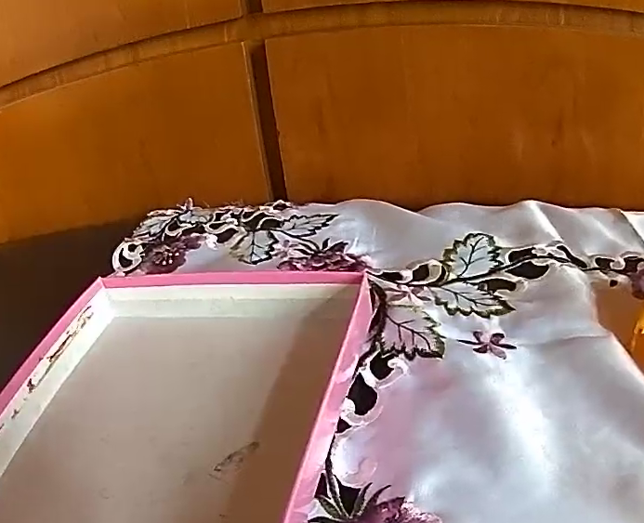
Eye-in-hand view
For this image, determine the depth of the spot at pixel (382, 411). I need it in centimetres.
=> Around 26.5 centimetres
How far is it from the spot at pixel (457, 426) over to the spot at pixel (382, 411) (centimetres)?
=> Around 3.9 centimetres
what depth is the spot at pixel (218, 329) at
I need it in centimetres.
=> Around 33.4 centimetres
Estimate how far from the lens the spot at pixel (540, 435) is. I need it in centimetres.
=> Around 23.2 centimetres
